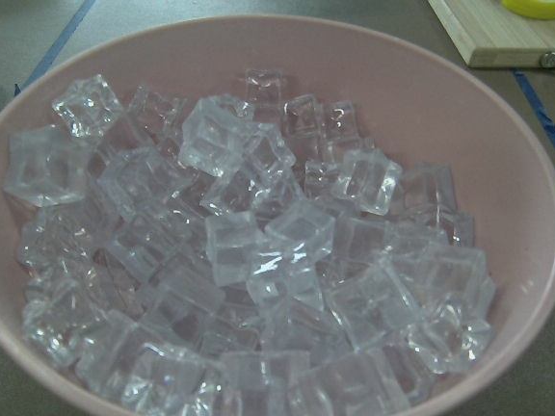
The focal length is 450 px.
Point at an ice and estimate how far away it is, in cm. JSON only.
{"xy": [45, 175], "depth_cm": 16.3}
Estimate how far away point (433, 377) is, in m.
0.138
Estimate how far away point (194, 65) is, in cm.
22.2
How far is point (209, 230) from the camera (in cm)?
18.7
